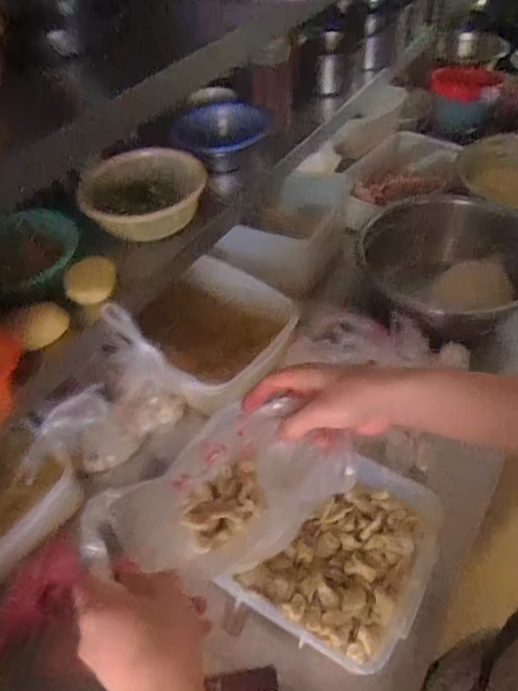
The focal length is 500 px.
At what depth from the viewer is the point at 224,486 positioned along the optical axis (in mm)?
507

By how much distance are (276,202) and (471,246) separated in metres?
0.385

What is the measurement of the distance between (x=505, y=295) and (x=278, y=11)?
2.158 ft

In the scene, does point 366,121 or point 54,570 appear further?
point 366,121

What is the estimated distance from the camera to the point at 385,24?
110.7cm

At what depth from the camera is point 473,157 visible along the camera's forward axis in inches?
40.77

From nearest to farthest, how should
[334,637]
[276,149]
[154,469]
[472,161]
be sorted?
[334,637] < [154,469] < [276,149] < [472,161]

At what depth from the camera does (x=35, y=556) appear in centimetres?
67.8

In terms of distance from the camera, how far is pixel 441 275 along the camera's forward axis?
38.77 inches

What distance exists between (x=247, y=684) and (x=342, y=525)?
7.96 inches

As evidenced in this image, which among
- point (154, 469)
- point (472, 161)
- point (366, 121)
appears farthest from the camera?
point (366, 121)

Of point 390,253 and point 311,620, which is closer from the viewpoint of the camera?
point 311,620

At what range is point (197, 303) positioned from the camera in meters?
0.932

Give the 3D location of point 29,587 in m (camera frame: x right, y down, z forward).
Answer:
(-0.301, 0.318, 0.660)

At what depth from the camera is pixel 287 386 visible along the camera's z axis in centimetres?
46.1

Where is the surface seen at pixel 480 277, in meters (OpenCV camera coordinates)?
(0.428, -0.132, 0.974)

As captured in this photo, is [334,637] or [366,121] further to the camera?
[366,121]

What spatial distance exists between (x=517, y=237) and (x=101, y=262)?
2.346 ft

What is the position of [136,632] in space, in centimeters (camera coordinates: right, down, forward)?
(-7.7, 18.1, 31.7)

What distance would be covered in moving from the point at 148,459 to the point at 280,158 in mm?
588

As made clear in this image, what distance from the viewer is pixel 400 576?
577 mm

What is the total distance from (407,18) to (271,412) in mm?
946

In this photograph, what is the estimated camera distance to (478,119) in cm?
132.4
